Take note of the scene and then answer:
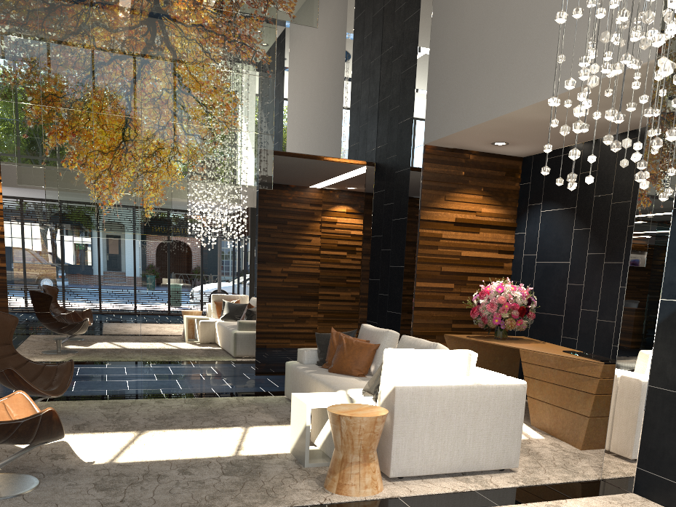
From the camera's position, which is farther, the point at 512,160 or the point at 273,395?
the point at 512,160

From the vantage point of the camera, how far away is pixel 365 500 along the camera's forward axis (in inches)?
143

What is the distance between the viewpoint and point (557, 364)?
5520 millimetres

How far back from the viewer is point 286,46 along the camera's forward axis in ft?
27.1

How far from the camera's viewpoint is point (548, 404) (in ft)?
18.2

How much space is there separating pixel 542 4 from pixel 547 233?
2.47 metres

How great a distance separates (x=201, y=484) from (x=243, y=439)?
3.66ft

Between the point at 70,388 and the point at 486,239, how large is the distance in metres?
5.00

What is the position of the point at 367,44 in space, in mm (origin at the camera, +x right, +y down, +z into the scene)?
(379, -2540, 8609)

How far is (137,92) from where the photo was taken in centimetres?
677

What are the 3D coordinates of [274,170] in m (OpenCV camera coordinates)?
(-0.93, -1.17, 9.77)

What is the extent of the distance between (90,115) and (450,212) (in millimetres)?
3881

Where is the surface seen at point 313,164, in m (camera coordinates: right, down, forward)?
(-0.32, -1.17, 9.01)

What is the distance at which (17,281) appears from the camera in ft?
23.5

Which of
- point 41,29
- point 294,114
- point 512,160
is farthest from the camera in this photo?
point 294,114

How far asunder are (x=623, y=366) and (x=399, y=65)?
502 centimetres

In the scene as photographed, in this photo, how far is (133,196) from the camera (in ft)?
22.1

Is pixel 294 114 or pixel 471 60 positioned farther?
pixel 294 114

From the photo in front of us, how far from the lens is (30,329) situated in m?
7.18

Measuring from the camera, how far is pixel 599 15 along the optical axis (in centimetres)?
235

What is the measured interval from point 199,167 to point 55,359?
9.16 ft

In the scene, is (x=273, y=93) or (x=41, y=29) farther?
(x=273, y=93)

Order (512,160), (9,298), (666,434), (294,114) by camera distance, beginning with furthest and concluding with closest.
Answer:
(294,114) > (512,160) > (9,298) > (666,434)
